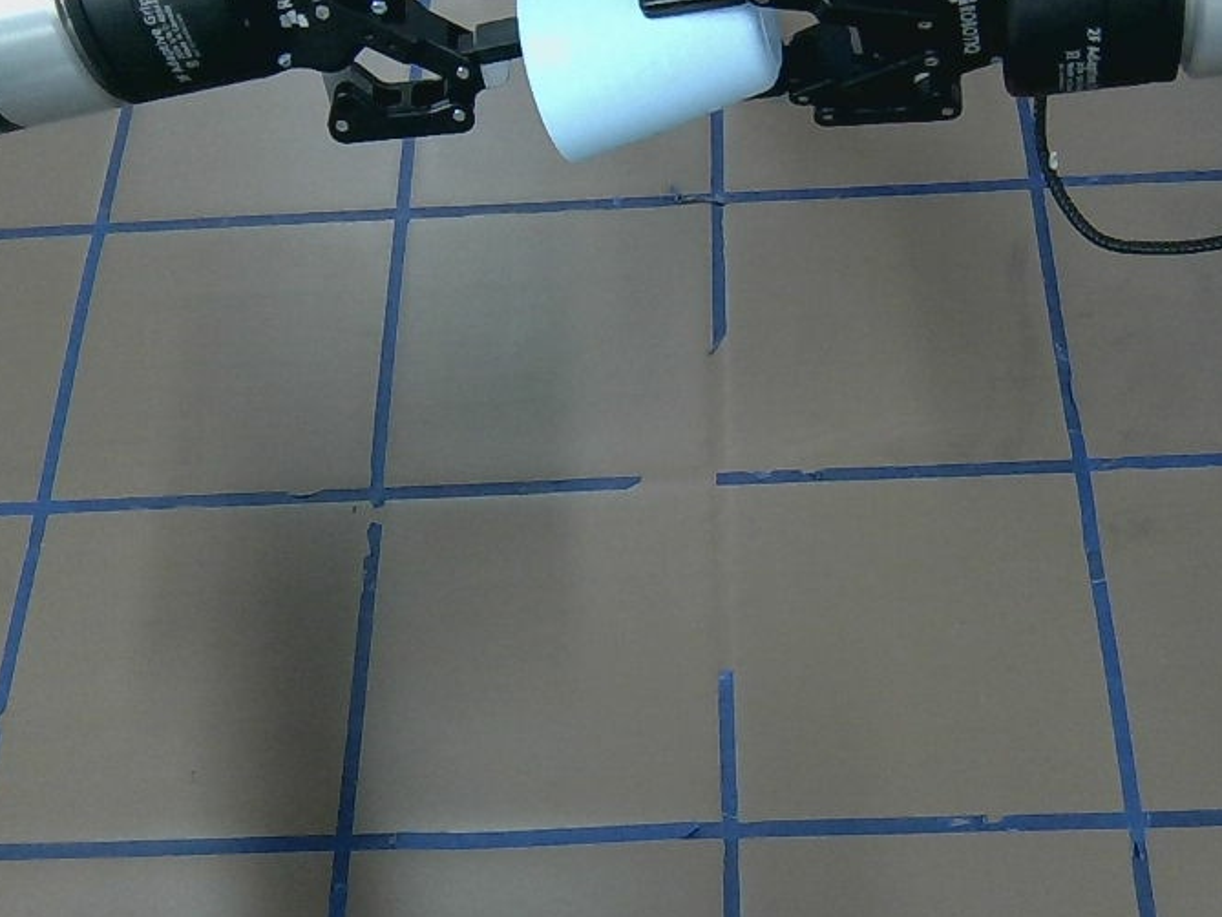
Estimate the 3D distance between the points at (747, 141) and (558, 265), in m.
0.181
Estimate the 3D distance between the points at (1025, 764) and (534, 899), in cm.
31.4
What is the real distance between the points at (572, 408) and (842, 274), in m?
0.225
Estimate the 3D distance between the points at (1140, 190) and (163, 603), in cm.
76.9
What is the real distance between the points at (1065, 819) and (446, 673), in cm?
40.2
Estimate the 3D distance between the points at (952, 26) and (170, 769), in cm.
66.6
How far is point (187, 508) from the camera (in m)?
0.902
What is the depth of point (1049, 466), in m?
0.875
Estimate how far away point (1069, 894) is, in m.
0.766
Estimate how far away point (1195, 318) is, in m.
0.914
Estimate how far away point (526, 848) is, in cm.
79.1
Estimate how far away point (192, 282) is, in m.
0.983
